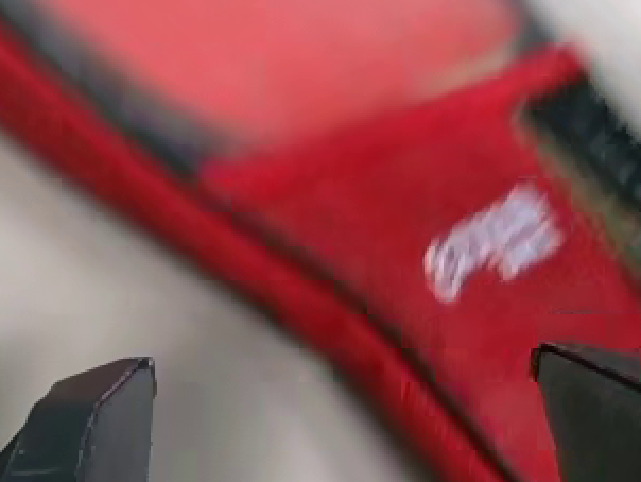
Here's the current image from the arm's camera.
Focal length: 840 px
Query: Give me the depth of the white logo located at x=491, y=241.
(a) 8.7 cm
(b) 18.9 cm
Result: b
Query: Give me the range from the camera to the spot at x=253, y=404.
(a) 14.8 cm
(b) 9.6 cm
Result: a
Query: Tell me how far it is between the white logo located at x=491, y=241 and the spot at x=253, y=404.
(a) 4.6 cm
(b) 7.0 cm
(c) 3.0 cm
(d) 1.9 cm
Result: b
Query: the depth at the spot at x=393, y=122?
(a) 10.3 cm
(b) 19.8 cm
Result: b
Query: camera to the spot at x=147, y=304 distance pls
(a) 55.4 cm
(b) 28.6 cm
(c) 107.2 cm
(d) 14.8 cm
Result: d
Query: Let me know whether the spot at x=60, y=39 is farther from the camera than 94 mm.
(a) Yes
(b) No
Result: a
